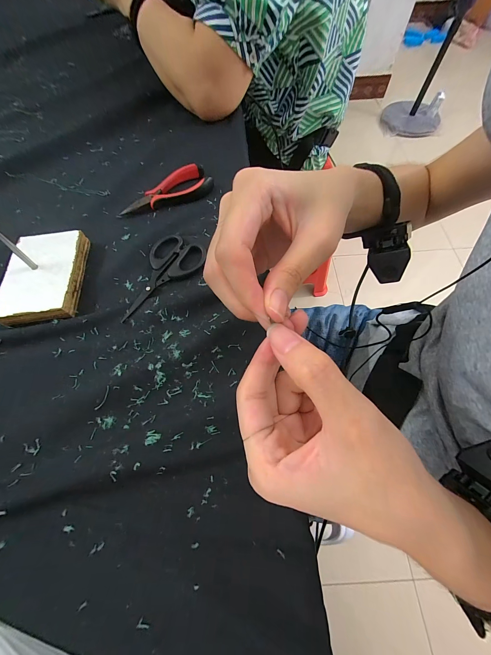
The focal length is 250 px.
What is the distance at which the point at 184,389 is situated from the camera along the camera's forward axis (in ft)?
0.719

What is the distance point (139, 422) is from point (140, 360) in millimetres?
53

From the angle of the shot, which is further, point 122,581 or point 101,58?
point 101,58

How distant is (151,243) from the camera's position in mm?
287

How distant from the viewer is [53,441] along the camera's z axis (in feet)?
0.667

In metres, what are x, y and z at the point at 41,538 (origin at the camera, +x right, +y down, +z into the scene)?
(-0.144, 0.149, 0.177)

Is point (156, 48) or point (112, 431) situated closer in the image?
point (112, 431)

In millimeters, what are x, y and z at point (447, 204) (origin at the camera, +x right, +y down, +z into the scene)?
(220, -133, 273)

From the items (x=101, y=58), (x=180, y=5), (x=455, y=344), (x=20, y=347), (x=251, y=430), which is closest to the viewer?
(x=251, y=430)

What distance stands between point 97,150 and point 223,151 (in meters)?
0.186

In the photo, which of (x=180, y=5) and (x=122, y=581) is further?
(x=180, y=5)

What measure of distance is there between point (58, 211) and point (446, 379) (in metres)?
0.466

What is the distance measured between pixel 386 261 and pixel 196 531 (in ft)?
0.862

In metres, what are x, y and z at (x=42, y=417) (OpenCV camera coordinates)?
(-0.172, 0.076, 0.212)

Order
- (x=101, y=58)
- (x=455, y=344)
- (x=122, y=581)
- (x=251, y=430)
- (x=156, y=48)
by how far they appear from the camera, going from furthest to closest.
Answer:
1. (x=101, y=58)
2. (x=156, y=48)
3. (x=455, y=344)
4. (x=122, y=581)
5. (x=251, y=430)

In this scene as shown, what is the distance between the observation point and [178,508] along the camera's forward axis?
18.2 centimetres

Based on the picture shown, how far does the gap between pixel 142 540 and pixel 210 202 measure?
1.109 feet

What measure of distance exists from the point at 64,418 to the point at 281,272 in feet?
0.709

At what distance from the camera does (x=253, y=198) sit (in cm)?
12.5

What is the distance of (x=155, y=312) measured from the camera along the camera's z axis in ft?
0.808

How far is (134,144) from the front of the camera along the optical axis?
14.65 inches

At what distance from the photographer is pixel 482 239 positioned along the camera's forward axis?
0.621 ft

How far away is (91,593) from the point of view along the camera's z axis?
164 millimetres
